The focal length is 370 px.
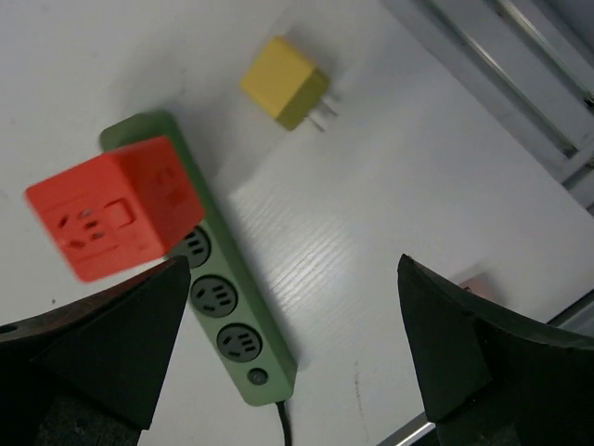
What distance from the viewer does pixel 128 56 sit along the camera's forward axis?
244 millimetres

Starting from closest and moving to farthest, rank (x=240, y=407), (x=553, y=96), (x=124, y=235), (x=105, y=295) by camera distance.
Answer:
(x=105, y=295) → (x=124, y=235) → (x=553, y=96) → (x=240, y=407)

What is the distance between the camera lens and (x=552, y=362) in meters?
0.054

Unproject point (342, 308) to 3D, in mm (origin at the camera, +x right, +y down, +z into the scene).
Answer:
(32, 72, 301)

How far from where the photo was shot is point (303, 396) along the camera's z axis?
337 mm

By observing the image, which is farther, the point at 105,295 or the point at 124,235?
the point at 124,235

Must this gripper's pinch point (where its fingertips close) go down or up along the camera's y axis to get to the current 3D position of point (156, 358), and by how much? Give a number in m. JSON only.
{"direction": "down", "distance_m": 0.026}

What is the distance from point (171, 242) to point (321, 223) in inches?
4.64

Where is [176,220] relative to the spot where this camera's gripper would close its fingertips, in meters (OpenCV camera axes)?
(-0.067, -0.019, 0.056)

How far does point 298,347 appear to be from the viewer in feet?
1.041

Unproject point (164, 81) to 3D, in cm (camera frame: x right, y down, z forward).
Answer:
(-9.6, -9.6, 24.8)

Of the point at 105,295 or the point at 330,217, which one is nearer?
the point at 105,295

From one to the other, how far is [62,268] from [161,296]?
24.3 centimetres

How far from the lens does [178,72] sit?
9.68 inches

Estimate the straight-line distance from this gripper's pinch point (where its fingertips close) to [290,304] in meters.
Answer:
0.161

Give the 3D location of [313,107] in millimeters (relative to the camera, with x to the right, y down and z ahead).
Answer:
(6, -77, 246)

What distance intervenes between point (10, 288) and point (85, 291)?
0.069 metres

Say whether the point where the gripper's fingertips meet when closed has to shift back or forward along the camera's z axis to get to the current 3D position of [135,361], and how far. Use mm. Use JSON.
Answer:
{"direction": "back", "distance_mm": 46}

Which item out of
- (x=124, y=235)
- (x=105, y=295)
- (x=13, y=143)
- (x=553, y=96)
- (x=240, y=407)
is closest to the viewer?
(x=105, y=295)

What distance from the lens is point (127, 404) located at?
99mm

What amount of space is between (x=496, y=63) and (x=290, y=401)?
1.056 feet

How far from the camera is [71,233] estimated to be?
0.611 feet

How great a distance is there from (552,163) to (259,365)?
0.870ft

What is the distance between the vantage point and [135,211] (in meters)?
0.178

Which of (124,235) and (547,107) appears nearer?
(124,235)

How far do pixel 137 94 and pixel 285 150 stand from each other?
0.361 feet

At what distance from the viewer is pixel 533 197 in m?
0.259
